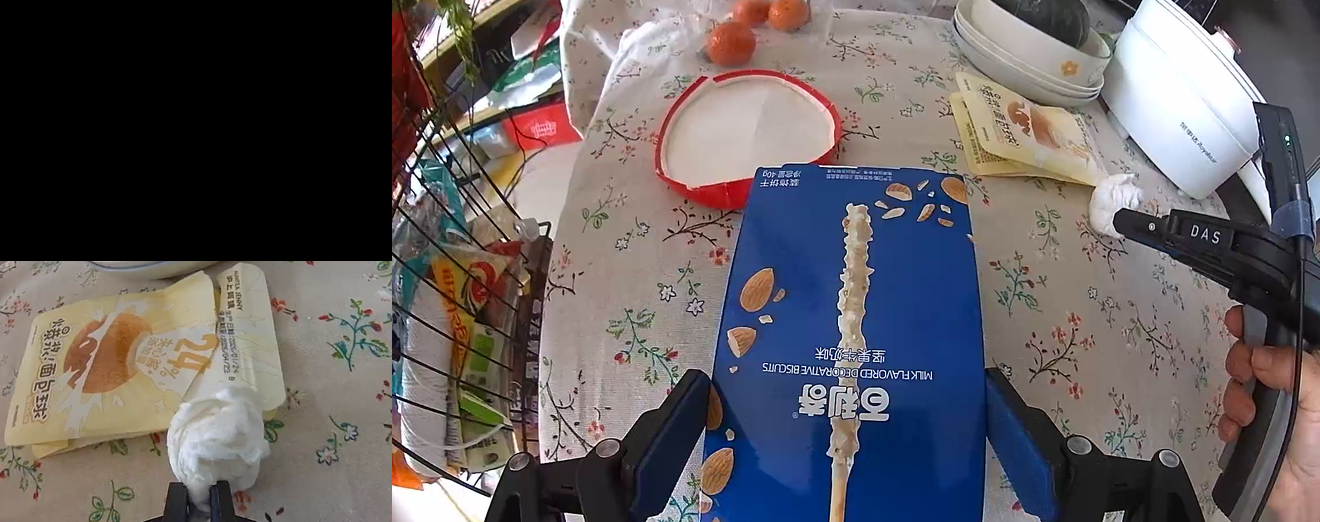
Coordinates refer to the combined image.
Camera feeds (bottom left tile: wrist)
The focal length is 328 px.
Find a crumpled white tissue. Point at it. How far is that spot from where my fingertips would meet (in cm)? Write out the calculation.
Where the fingertips would meet: pixel (201, 489), depth ≈ 12.9 cm
Crumpled white tissue: pixel (221, 435), depth ≈ 11.3 cm
Ahead = object depth - fingertip depth = 11.3 - 12.9 = -1.6 cm
Right of the fingertips ≈ 0.7 cm
Down from the fingertips ≈ -2.4 cm
Distance = sqrt(ahead^2 + right^2 + down^2) = sqrt((-1.6)^2 + 0.7^2 + (-2.4)^2) = 3.0 cm
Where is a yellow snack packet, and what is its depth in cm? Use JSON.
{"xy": [143, 366], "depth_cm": 15.8}
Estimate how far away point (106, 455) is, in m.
0.16
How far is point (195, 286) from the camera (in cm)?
17.2
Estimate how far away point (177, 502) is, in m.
0.10
